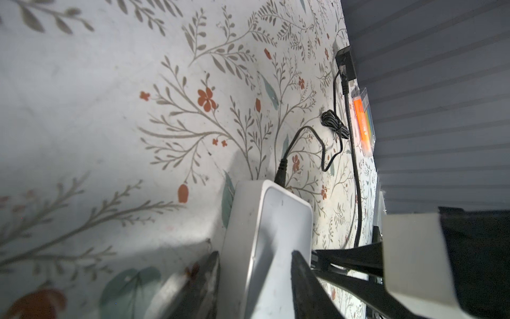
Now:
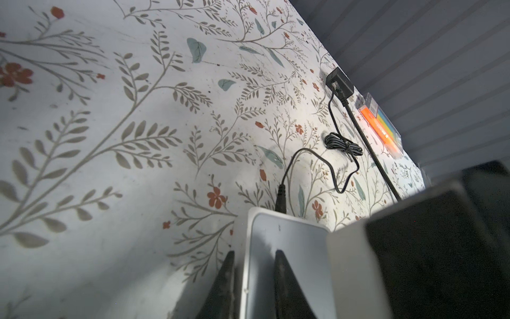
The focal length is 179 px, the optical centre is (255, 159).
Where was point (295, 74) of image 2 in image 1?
[313, 28]
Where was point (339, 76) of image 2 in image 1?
[350, 53]
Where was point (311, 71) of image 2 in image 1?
[327, 36]
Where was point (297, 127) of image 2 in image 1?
[300, 80]
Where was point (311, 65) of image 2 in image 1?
[329, 30]
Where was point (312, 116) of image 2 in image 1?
[315, 78]
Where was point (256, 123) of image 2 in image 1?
[265, 50]
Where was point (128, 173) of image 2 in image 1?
[107, 9]
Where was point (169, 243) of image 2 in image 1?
[144, 117]
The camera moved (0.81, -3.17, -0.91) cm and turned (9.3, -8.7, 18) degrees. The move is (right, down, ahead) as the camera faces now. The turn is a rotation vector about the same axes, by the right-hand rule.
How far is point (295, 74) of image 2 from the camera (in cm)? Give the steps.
Same point in image 1: (313, 28)
Lens distortion: small, but non-square pixels can throw off triangulation
Depth ≈ 27.6 cm
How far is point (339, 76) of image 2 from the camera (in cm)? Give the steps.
Same point in image 1: (350, 53)
Lens distortion: small, but non-square pixels can throw off triangulation
Depth ≈ 32.1 cm
